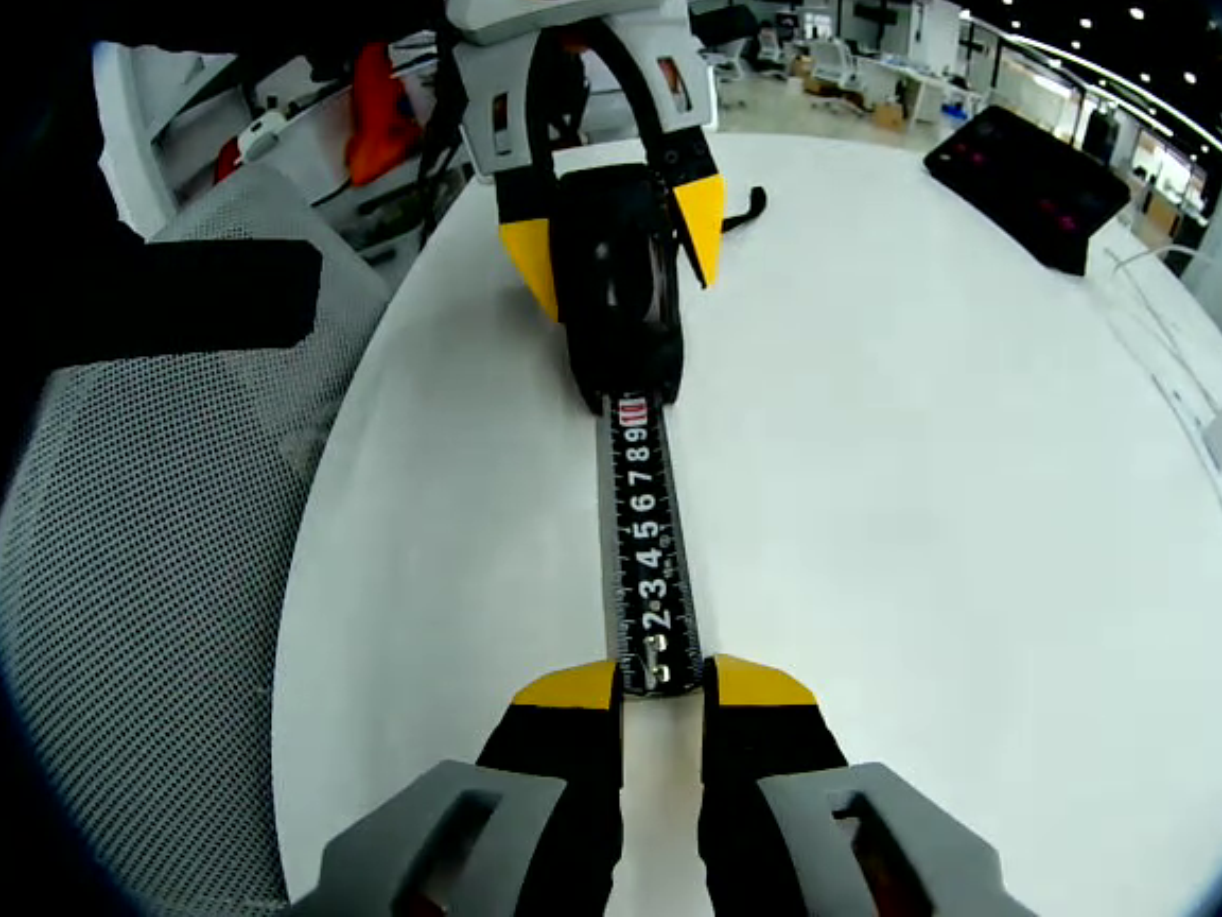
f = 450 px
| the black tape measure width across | 2.5 cm |
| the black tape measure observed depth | 11.8 cm |
